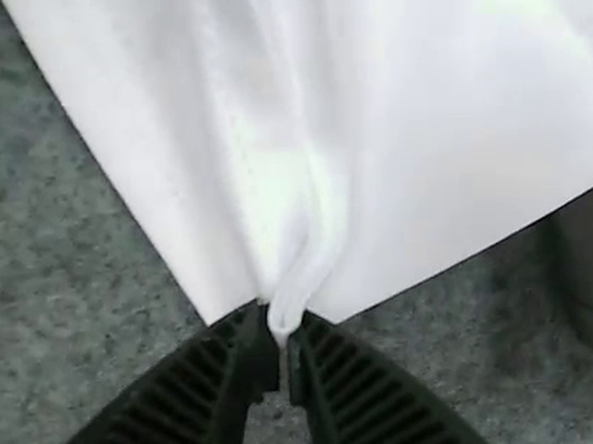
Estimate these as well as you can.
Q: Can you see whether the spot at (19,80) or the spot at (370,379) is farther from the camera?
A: spot at (19,80)
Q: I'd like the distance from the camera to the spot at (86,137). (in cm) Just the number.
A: 13.0
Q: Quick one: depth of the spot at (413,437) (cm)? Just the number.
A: 9.3
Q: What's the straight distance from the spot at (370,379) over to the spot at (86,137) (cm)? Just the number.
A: 7.2
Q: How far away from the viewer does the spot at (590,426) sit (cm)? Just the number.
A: 20.3
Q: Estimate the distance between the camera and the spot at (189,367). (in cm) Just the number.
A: 10.8
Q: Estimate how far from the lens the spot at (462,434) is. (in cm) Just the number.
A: 9.3
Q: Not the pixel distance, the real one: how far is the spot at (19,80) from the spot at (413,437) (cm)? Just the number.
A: 9.7
